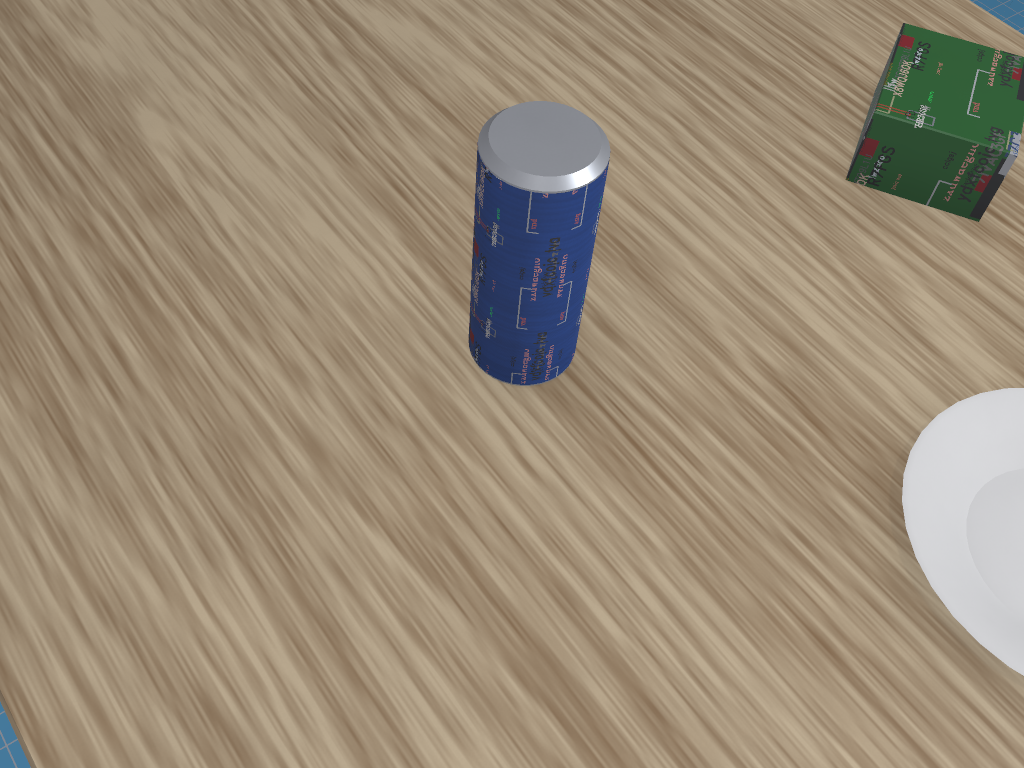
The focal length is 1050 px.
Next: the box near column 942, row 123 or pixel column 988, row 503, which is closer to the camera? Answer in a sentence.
The nearer one is pixel column 988, row 503.
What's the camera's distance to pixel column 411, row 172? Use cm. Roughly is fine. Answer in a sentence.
Its depth is about 59 centimeters.
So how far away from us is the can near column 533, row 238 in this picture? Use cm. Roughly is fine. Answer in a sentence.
I'd estimate 42 centimeters.
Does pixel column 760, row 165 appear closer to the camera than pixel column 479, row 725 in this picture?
No.
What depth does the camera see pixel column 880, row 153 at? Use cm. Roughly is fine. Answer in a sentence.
It's 59 centimeters away.
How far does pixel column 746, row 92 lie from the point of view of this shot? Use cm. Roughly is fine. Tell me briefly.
Close to 65 centimeters.
